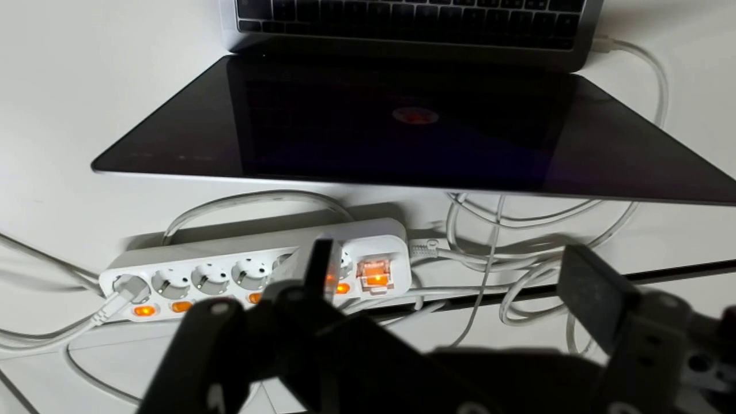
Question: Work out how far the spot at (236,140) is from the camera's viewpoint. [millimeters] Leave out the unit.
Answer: 214

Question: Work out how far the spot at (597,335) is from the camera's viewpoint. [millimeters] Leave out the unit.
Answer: 134

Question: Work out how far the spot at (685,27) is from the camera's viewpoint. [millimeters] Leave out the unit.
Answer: 350

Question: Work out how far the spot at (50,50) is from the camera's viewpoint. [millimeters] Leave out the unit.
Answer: 363

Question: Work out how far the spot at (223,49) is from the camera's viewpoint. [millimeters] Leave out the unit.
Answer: 360

